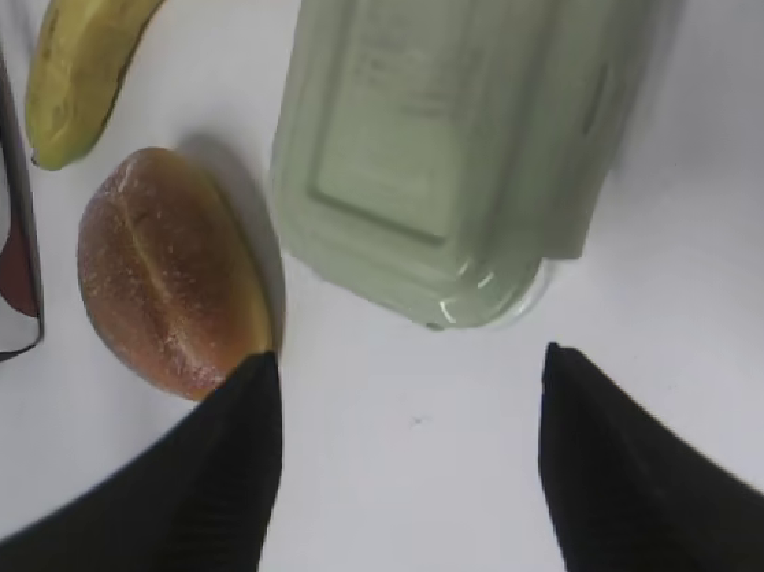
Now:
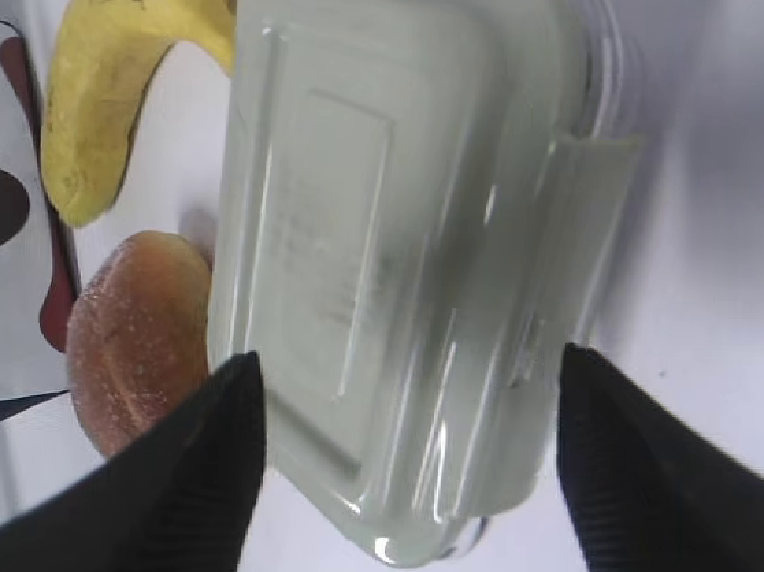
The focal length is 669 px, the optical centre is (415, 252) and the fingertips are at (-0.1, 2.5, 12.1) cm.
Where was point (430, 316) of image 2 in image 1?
[519, 89]
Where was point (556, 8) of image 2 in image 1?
out of view
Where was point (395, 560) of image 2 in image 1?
[459, 319]
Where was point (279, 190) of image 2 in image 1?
[368, 17]
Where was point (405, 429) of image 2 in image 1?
[493, 191]
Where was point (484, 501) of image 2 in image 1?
[556, 242]
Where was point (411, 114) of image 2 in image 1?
out of view
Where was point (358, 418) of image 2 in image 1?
[445, 199]
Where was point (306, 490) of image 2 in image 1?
[370, 292]
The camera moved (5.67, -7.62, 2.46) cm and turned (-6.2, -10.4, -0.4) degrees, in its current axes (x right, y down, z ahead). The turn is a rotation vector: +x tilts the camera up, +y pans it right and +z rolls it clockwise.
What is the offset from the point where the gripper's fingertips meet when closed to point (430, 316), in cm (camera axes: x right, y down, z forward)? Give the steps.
In image 1: (519, 89)
Lens distortion: small
With the camera's turn undone = (519, 89) rotated by (6.2, 10.4, 0.4) degrees = (656, 1)
Disparity in y = 1 - 316 = -315 px
Pixels from centre = 1 - 252 = -251 px
Depth = (focal length * move down - pixels from centre * move ahead) / disparity = (669 * (-7.62) - (-251) * 2.46) / (-315) = (-5097.78 - (-617.46)) / (-315) = -4480.32 / (-315) = 14.2 cm
Right of the camera = (x - centre x) * depth / focal length = (430 - 415) * 14.2 / 669 = 0.3 cm
Down from the camera = (y - centre y) * depth / focal length = (316 - 252) * 14.2 / 669 = 1.4 cm
From the fingertips = (right, down, depth) - fingertips = (0.3, 1.4, 14.2) - (-0.1, 2.5, 12.1) = (0.4, -1.1, 2.1) cm
Between the fingers? no
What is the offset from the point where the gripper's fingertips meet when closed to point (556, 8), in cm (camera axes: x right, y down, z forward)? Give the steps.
In image 1: out of view, so can't triangulate
Estimated depth: about 12.0 cm
Right of the camera = (x - centre x) * depth / focal length = (556 - 415) * 12.0 / 669 = 2.5 cm
Down from the camera = (y - centre y) * depth / focal length = (8 - 252) * 12.0 / 669 = -4.4 cm
From the fingertips = (right, down, depth) - fingertips = (2.5, -4.4, 12.0) - (-0.1, 2.5, 12.1) = (2.6, -6.9, -0.1) cm
Between the fingers? no
